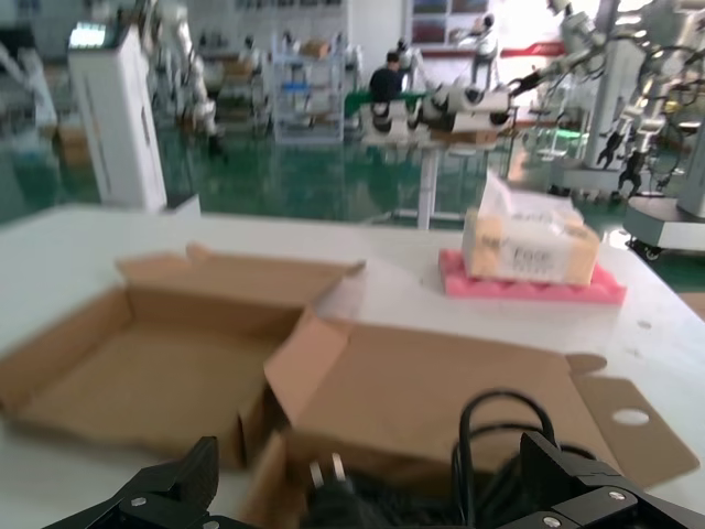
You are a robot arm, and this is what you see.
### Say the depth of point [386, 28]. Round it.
6.17 metres.

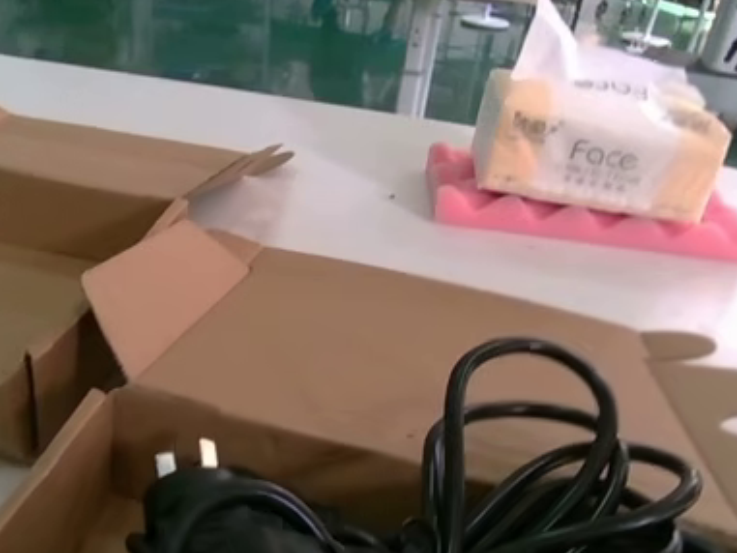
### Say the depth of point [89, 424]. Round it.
0.26 metres.

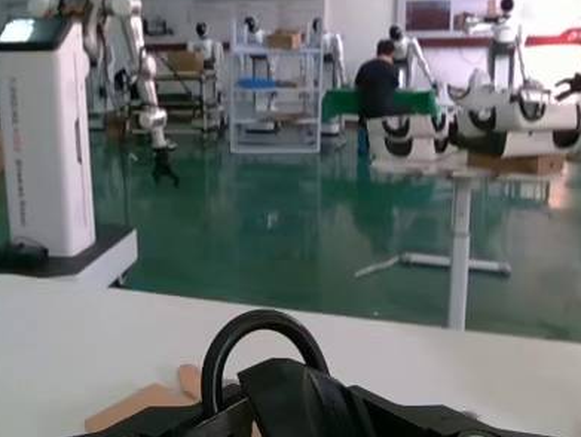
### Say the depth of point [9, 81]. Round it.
2.17 metres.

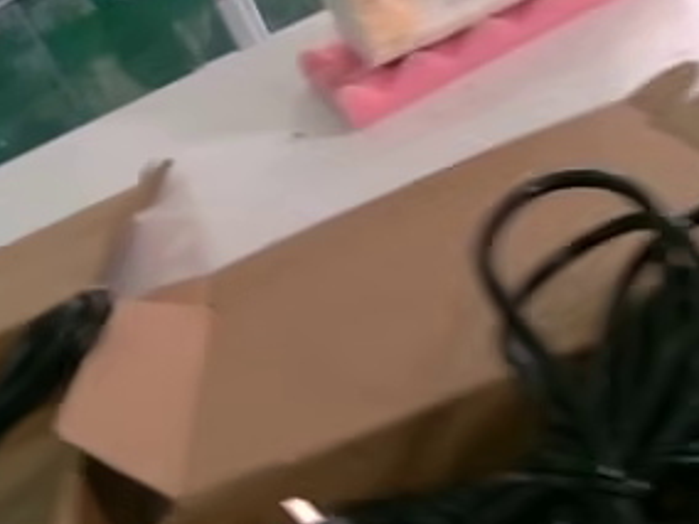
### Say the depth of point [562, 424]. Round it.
0.26 metres.

